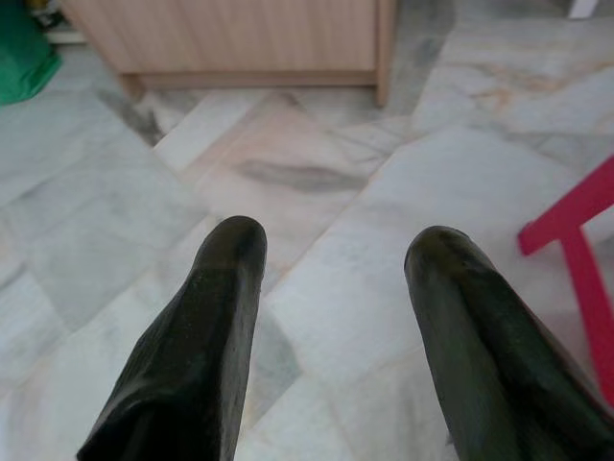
Input: Estimate the camera's range to the spot at pixel x=203, y=66. (in centimeters)
Output: around 76.6 centimetres
Input: What distance is the spot at pixel x=279, y=19 from the camera at? (in centimeters)
Output: around 63.4 centimetres
Input: At what distance from the camera does the spot at pixel x=229, y=148 appear? (in centimeters)
Output: around 79.6 centimetres
Input: Tell me the distance from the viewpoint to the spot at pixel x=522, y=263. (in centimeters)
Output: around 58.5 centimetres
Input: What depth would a depth sensor at the camera report for the spot at pixel x=217, y=175? (in centimeters)
Output: around 77.2 centimetres
